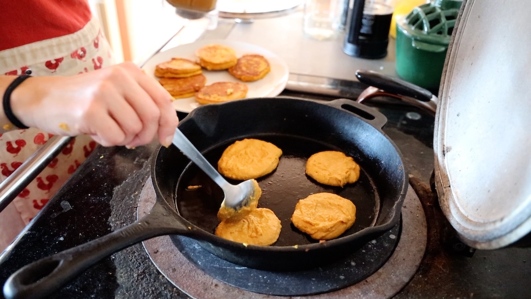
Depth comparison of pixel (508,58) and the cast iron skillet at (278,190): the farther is the cast iron skillet at (278,190).
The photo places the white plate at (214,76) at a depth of 81.9 cm.
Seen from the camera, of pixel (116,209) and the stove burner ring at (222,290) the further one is pixel (116,209).
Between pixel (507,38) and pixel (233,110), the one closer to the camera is pixel (507,38).
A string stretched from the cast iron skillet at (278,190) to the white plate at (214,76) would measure 30.0 cm.
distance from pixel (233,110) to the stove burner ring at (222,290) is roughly 25.5 cm
